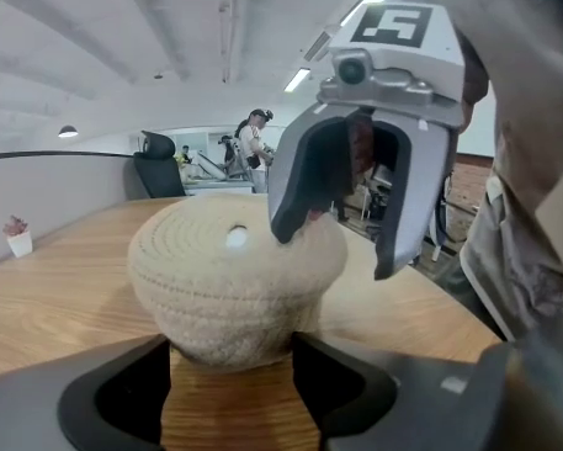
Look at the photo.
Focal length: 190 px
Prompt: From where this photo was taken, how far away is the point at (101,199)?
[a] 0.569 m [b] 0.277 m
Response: a

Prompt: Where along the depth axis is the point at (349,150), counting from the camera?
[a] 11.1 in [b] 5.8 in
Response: b

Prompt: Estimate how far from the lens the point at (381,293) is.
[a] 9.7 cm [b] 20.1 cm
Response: b

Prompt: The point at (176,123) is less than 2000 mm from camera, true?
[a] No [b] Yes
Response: a

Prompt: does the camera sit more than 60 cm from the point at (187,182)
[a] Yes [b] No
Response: a

